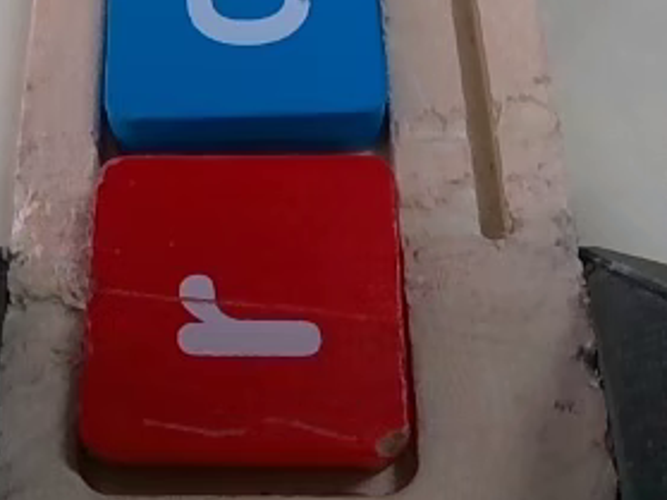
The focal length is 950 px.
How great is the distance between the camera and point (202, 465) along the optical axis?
0.290 ft

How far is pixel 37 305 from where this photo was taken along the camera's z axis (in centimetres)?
9.4

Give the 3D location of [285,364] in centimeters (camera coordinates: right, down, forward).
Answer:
(-0.5, 1.1, 9.0)

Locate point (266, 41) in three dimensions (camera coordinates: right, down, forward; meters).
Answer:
(-0.008, -0.023, 0.104)

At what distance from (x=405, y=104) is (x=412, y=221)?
0.015 m

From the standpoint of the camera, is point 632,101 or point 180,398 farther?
point 632,101

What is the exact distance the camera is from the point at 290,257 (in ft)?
0.311

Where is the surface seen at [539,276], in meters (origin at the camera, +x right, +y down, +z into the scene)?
(0.021, 0.003, 0.102)

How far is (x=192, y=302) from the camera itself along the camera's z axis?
92mm

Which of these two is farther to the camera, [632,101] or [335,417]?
[632,101]

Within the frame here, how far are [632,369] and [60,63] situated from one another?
0.070 metres

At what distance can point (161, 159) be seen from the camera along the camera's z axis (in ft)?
0.321

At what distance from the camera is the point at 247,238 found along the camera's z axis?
95 mm

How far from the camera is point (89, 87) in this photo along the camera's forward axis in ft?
0.347

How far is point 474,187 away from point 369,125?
0.014 metres

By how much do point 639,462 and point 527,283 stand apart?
20 mm

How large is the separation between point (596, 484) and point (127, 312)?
1.88 inches

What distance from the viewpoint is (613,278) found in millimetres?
99

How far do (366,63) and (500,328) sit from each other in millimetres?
32

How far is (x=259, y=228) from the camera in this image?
0.314 feet

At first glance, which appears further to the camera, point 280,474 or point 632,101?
point 632,101
